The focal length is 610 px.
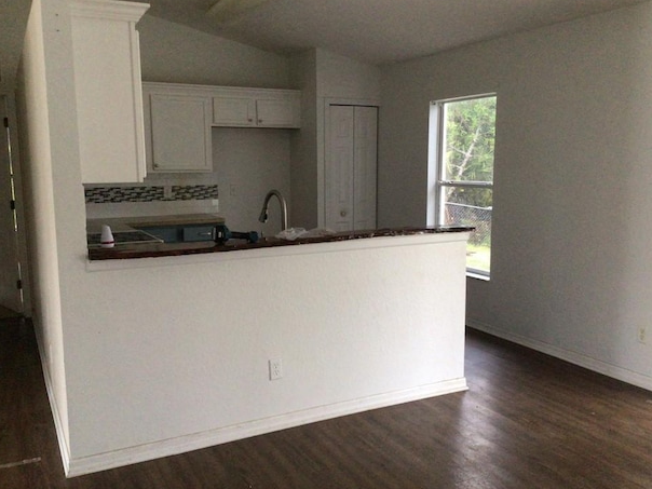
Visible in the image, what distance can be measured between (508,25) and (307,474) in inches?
127

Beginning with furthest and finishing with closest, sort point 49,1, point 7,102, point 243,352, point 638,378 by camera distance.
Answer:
point 7,102
point 638,378
point 243,352
point 49,1

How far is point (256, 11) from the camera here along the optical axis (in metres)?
4.59

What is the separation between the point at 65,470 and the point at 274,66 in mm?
4177

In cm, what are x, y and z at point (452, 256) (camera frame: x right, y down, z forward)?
(75, 7, 362)

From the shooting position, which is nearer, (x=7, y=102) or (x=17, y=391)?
(x=17, y=391)

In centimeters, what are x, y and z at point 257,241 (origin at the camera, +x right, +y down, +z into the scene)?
(-35, -2, 309)

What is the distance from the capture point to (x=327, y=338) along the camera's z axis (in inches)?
130

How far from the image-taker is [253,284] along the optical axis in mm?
3058

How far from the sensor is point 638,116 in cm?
362

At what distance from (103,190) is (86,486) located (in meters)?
3.25

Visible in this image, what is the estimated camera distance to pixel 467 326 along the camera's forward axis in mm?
5067

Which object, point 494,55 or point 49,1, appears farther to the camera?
point 494,55

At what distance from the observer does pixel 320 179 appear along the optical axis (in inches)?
220

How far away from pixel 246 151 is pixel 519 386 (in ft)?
11.1

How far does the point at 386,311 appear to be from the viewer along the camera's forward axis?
346cm

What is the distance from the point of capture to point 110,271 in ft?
8.94

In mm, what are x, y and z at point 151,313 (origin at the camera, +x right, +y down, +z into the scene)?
(-809, 321, 2836)

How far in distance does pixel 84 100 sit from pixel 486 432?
2.51 meters

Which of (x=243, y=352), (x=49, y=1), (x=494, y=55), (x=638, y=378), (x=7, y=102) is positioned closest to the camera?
(x=49, y=1)

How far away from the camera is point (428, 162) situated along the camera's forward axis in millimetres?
5261

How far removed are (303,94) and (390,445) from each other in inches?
143

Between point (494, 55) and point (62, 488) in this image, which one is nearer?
point (62, 488)
